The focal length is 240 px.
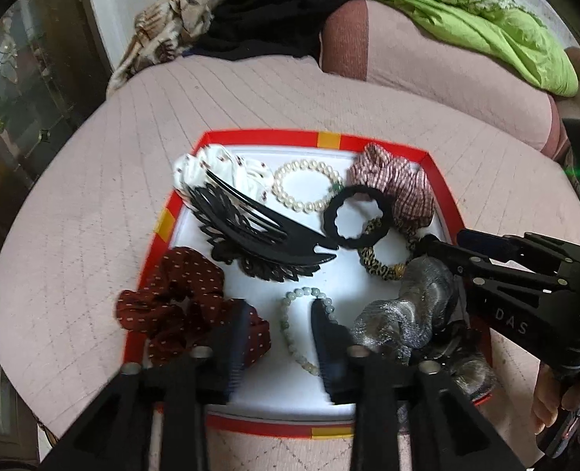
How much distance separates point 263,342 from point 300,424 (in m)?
0.062

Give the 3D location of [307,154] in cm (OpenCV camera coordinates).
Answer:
(2.0, -8.9, 25.2)

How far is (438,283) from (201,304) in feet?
0.453

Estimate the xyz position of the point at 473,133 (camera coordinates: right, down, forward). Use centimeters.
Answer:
(36.7, -20.6, 34.2)

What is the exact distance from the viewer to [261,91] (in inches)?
13.95

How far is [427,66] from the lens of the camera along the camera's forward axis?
14.70 inches

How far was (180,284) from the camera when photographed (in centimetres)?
13.5

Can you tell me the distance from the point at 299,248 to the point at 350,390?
0.105m

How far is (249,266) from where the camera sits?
0.176 meters

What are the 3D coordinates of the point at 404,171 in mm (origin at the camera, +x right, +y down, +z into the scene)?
(109, -62, 204)

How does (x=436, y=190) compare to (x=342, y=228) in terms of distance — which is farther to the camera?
(x=436, y=190)

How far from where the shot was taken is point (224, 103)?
0.334m

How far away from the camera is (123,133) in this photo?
0.311 m

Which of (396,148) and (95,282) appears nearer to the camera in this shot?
(95,282)

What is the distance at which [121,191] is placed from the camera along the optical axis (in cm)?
23.6

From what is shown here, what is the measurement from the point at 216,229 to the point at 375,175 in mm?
139

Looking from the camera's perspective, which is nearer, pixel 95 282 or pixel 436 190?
pixel 95 282

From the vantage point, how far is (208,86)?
370mm

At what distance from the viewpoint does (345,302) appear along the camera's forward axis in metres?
0.167

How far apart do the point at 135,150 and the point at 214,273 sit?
0.844ft

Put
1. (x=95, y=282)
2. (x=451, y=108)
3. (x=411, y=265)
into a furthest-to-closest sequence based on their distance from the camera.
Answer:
(x=451, y=108) > (x=95, y=282) > (x=411, y=265)

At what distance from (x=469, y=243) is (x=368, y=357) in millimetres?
142

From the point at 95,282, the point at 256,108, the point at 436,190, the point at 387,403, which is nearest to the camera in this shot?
the point at 387,403
